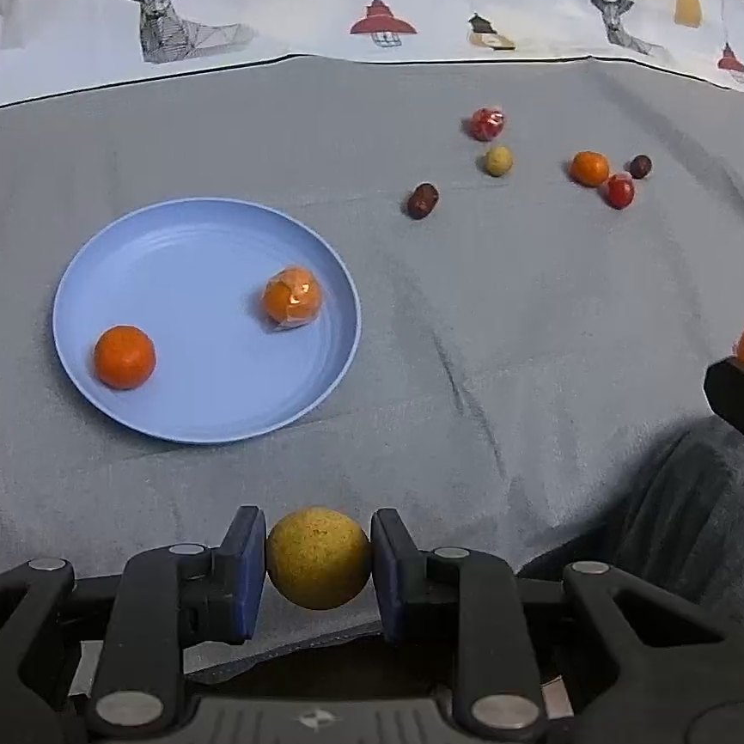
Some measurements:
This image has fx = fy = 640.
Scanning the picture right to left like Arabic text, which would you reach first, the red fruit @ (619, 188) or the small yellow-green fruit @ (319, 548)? The red fruit
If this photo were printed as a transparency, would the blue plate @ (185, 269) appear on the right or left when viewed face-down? Right
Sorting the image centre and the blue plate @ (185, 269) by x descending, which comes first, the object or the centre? The centre
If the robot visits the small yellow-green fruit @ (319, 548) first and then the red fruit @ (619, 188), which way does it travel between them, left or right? Right
